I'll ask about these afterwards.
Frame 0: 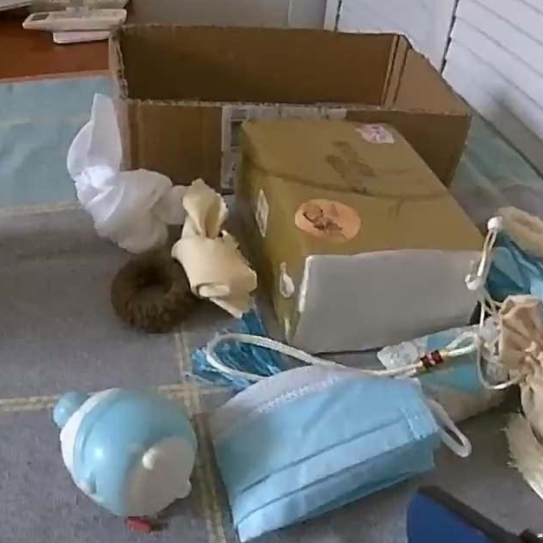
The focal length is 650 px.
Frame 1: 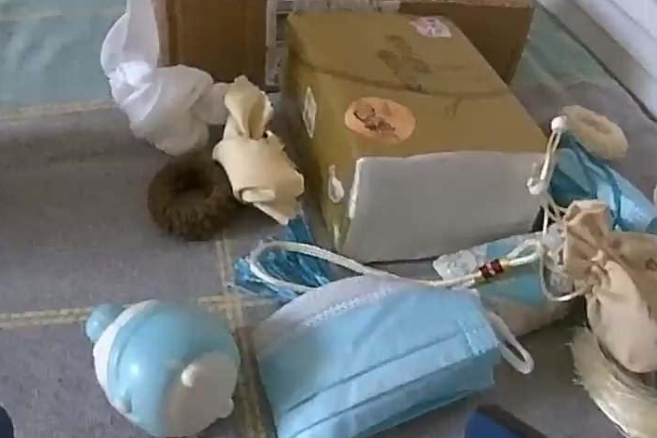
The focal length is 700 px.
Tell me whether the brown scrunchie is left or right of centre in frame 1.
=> left
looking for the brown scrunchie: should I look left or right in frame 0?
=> left
